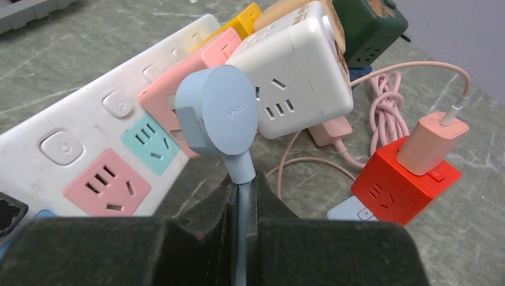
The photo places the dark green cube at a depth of 22.3 cm.
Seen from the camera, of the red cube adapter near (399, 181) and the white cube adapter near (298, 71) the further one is the red cube adapter.
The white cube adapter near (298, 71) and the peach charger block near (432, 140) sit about 13.5 cm from each other.
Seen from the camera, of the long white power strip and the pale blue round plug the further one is the long white power strip.
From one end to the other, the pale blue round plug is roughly 5.0 cm.
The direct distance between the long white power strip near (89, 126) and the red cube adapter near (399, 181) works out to 22.9 cm.
